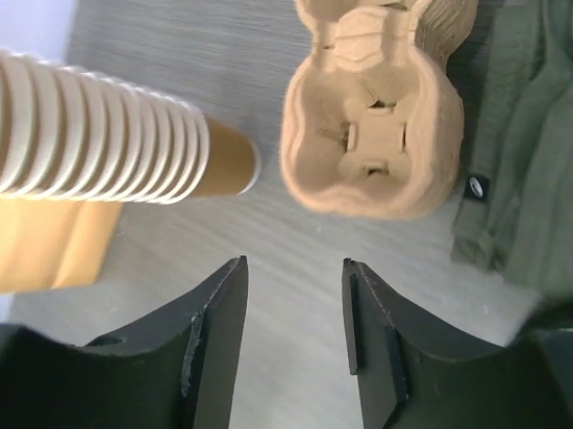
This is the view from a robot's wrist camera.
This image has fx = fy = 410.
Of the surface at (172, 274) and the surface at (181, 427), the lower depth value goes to the surface at (181, 427).
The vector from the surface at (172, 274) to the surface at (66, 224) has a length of 142 mm.
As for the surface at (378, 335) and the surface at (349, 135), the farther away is the surface at (349, 135).
